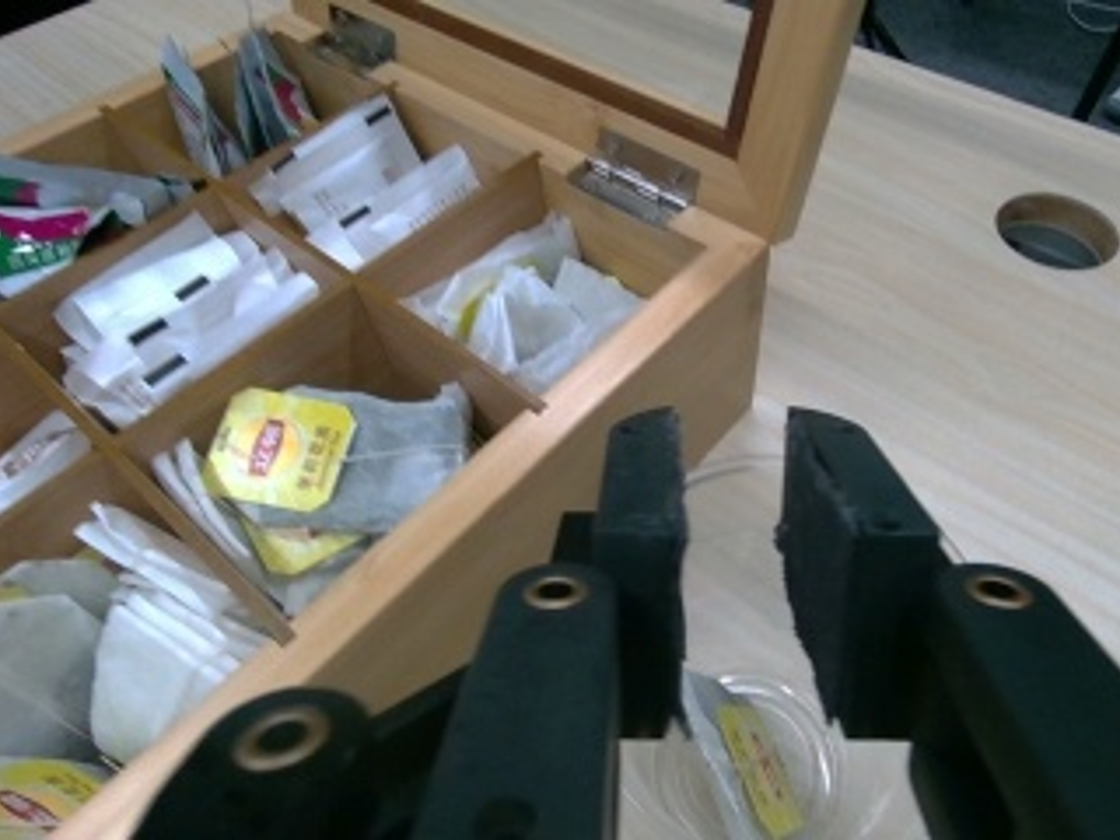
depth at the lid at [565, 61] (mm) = 235
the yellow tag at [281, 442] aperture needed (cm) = 3
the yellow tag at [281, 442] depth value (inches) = 7
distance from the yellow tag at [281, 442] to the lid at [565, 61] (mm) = 142
